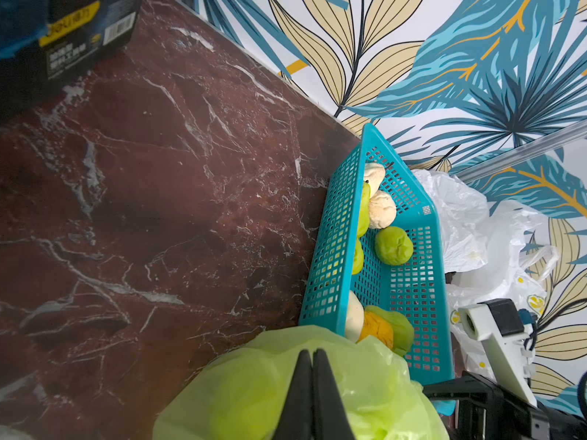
[INFO] camera-to-spot at pixel column 187, row 74 distance: 33cm
[INFO] camera depth of the spot at pixel column 184, row 147: 30cm
[INFO] the spot at pixel column 576, row 70 camera depth: 48cm
[INFO] measured depth of the spot at pixel column 398, row 140: 67cm
[INFO] the spot at pixel column 393, row 164 distance from the spot at pixel column 184, row 147: 34cm
